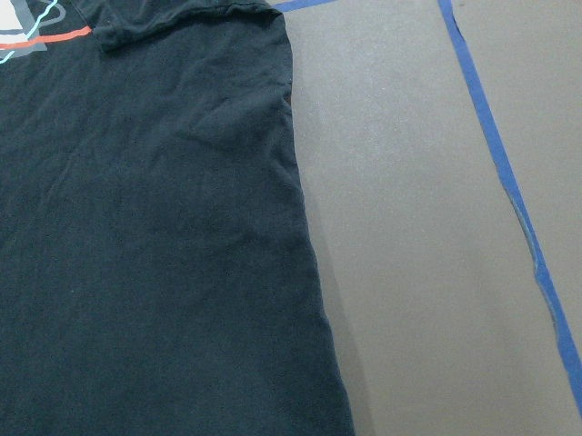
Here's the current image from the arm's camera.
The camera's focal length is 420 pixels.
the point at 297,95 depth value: 12.8 inches
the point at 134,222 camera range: 11.9 inches
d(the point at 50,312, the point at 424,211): 10.3 inches
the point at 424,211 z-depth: 11.0 inches
